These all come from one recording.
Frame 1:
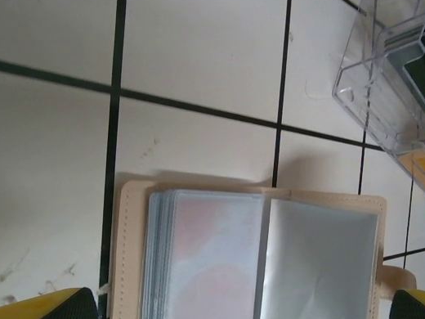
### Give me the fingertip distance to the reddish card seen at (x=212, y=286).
7.3 cm.

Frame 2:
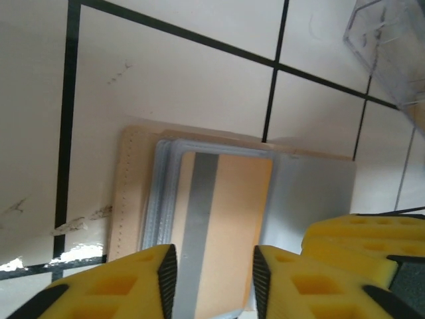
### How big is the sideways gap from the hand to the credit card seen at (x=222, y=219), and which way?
Right: 0.4 cm.

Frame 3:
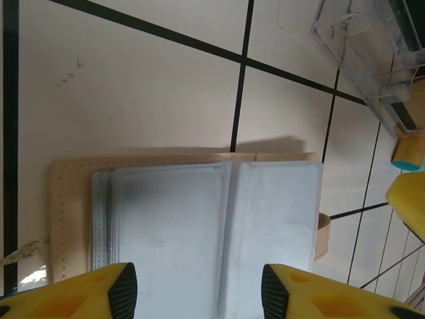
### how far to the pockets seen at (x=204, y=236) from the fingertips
4.0 cm.

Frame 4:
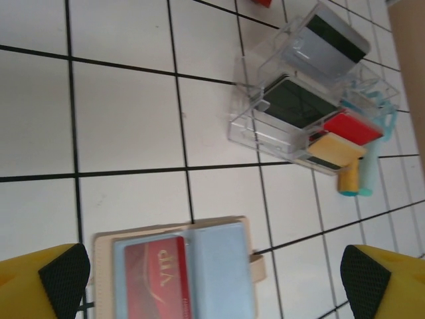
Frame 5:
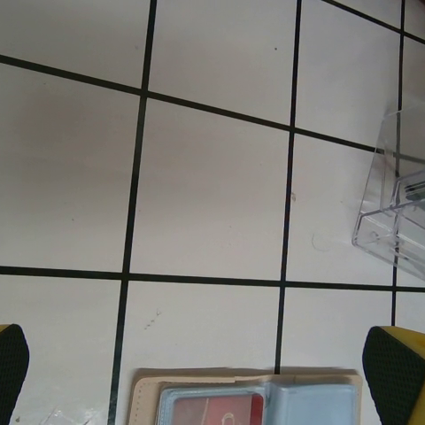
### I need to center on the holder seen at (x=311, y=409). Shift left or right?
Right.

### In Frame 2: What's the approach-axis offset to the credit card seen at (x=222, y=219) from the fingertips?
3.5 cm.

